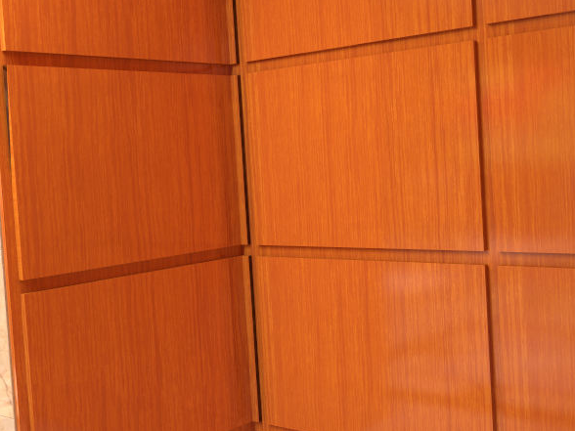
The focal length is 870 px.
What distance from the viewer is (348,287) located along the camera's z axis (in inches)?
138

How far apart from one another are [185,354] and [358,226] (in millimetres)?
909

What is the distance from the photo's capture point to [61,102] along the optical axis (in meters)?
3.21

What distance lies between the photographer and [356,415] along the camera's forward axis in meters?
3.53

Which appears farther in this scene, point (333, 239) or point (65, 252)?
point (333, 239)

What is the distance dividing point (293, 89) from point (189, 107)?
45cm

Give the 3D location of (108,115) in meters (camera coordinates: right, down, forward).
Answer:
(-0.68, -0.38, 3.36)

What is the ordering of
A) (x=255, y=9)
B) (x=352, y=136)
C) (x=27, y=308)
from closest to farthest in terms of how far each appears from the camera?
(x=27, y=308) < (x=352, y=136) < (x=255, y=9)

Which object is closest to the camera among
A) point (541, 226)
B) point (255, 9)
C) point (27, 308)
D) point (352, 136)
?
point (541, 226)

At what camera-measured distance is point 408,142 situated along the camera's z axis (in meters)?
3.24

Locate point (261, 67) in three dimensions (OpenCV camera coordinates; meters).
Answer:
(-0.11, -0.64, 3.74)

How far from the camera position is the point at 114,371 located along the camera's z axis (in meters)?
3.38

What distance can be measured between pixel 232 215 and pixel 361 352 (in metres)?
0.85

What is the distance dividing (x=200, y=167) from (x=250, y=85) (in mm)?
419

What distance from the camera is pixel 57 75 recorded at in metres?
3.19

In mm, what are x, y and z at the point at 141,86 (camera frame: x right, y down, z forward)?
(-579, -513, 3474)

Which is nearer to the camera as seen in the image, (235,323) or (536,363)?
(536,363)

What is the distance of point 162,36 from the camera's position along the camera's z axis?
11.7 ft

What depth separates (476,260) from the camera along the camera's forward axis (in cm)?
311

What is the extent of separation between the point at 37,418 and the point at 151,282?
26.5 inches

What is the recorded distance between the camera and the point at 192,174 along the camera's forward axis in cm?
367

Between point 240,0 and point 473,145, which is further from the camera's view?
point 240,0

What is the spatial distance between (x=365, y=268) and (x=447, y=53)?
0.91m
